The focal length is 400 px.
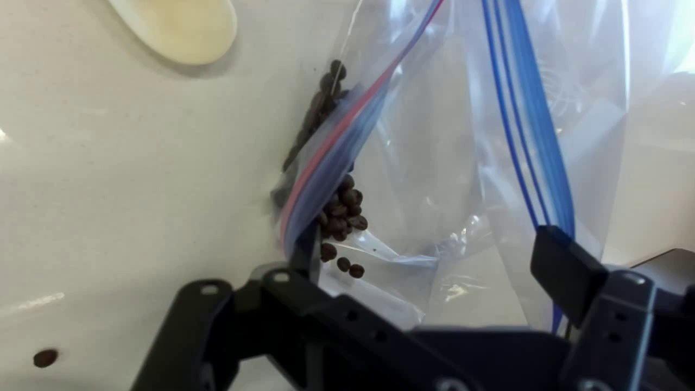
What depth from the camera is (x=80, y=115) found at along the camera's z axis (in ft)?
0.517

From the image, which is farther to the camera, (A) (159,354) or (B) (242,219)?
(B) (242,219)

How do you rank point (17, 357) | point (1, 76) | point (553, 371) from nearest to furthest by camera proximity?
point (553, 371) → point (1, 76) → point (17, 357)

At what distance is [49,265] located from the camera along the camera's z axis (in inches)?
6.47

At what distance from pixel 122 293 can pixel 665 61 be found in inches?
18.53

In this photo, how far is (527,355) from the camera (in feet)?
0.286

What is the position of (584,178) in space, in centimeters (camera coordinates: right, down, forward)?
(21.3, -1.6, 36.3)

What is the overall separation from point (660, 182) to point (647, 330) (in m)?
0.442

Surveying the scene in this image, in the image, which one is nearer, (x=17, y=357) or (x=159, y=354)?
(x=159, y=354)

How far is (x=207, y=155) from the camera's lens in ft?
0.610

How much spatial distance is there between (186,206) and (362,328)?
0.429 ft

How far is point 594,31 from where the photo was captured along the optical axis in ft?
1.025

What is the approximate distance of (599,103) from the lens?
0.343 metres

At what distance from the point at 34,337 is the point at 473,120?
26.3cm

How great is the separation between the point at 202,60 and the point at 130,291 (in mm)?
109

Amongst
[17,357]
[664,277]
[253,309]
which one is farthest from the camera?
[664,277]

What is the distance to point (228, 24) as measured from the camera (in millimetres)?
167

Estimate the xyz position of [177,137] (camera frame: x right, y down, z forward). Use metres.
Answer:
(-0.077, -0.026, 0.178)

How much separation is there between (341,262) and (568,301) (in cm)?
13.0

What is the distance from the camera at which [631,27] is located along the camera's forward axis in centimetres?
33.2

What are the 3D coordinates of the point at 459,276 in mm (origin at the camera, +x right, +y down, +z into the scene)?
(84, 62, 308)

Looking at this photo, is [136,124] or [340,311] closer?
[340,311]

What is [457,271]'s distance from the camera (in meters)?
0.306
